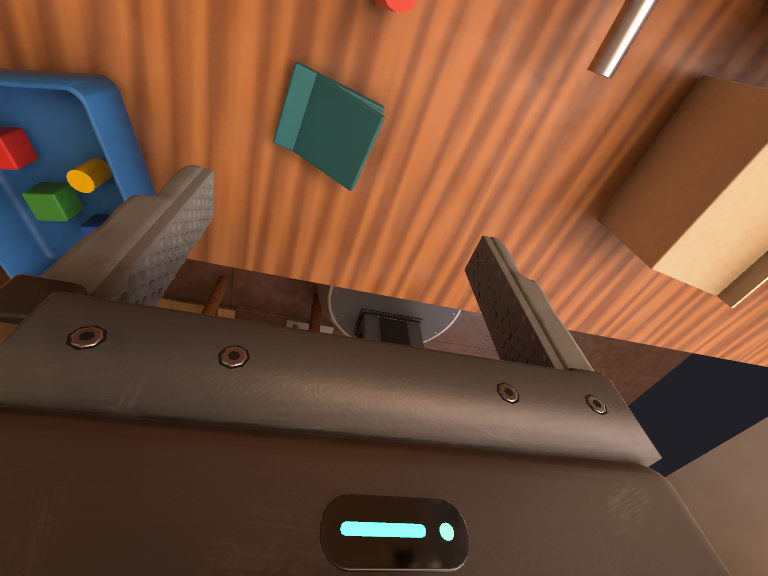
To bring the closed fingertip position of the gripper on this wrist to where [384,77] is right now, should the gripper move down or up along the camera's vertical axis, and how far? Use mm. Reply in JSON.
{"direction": "up", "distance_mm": 130}

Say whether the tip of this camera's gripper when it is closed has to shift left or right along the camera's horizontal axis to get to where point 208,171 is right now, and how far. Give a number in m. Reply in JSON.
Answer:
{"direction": "left", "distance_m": 0.051}

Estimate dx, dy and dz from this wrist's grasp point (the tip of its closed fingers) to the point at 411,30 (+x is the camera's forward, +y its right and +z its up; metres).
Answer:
(0.096, 0.032, 0.152)

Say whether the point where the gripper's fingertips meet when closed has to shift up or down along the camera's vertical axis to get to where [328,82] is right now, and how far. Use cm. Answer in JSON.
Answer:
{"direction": "up", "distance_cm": 11.9}

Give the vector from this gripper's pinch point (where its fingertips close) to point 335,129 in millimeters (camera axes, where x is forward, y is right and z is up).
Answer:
(111, -23, 90)

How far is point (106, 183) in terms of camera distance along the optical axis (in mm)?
295

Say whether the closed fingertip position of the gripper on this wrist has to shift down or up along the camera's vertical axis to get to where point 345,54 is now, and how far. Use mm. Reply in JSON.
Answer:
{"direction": "up", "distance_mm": 140}

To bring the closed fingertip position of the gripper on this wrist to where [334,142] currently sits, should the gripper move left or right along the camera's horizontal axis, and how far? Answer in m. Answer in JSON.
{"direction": "left", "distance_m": 0.024}

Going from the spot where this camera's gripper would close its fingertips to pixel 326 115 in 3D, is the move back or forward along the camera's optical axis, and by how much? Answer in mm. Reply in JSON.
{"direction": "forward", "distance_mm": 110}

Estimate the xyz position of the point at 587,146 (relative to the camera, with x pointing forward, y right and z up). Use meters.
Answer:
(0.306, 0.175, 0.122)

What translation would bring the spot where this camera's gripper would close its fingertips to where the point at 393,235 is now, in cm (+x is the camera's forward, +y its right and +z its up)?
(19.9, 2.2, 2.5)

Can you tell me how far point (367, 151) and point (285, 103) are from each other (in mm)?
71

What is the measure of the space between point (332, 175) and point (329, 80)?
6.4 centimetres

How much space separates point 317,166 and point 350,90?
2.35 inches

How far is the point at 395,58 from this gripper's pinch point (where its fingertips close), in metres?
0.176

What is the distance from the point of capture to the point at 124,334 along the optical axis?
0.055 metres

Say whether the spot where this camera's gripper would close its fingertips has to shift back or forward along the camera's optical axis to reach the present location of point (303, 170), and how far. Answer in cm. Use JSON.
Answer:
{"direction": "forward", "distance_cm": 15.3}

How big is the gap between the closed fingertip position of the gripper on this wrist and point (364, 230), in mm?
195

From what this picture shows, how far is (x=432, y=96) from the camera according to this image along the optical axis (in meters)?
0.273

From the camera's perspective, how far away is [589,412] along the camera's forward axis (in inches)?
2.80
